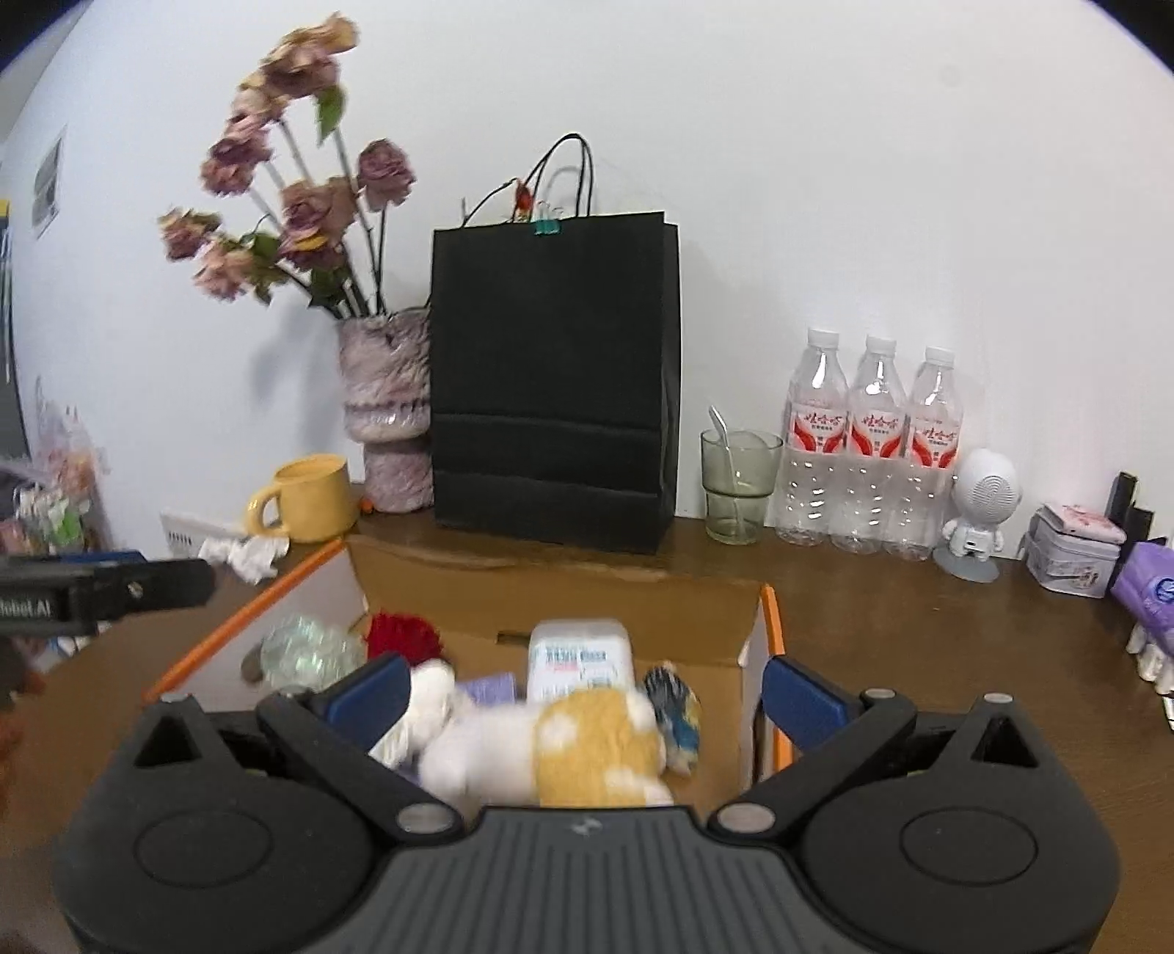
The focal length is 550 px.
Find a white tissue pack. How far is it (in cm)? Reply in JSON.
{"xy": [580, 654], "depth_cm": 32.4}
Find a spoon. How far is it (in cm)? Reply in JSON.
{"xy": [729, 462], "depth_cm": 51.9}
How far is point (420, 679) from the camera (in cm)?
26.3
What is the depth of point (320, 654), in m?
0.309
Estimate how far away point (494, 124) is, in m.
0.511
